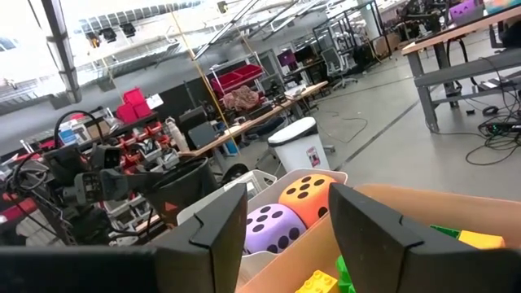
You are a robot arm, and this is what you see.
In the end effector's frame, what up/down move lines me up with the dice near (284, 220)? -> The up/down move of the end effector in its own frame that lines it up with the dice near (284, 220) is 14.9 cm down.
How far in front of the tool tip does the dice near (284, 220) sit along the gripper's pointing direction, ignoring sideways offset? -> Projected onto the approach axis, the distance from the fingertips to the dice near (284, 220) comes to 18.9 cm.
